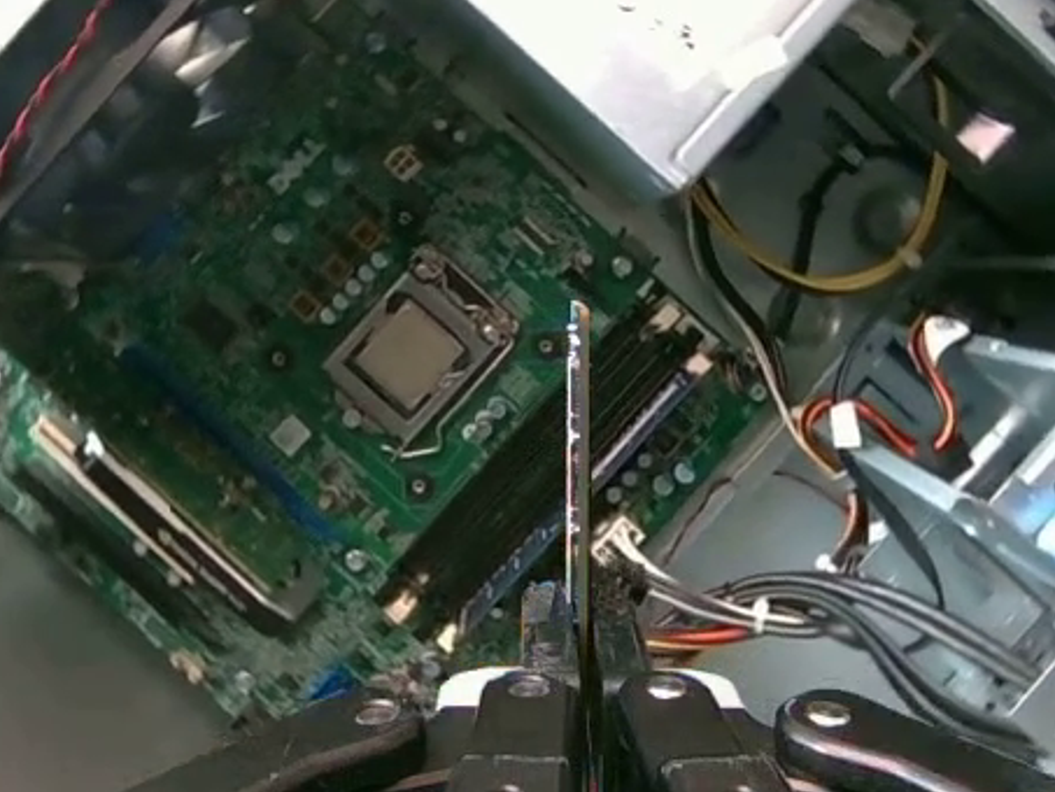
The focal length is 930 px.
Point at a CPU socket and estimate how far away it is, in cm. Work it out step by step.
Location: (434, 334)
Endpoints: (366, 414), (477, 285)
Span in the image = sqrt((477 - 366)^2 + (414 - 285)^2) = 170 px
Actual span ≈ 6.6 cm
Depth = focal length * actual span / span in the image = 930 * 6.6 / 170 = 36.1 cm
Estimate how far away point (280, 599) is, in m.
0.302
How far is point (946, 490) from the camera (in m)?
0.238
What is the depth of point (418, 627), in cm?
35.2
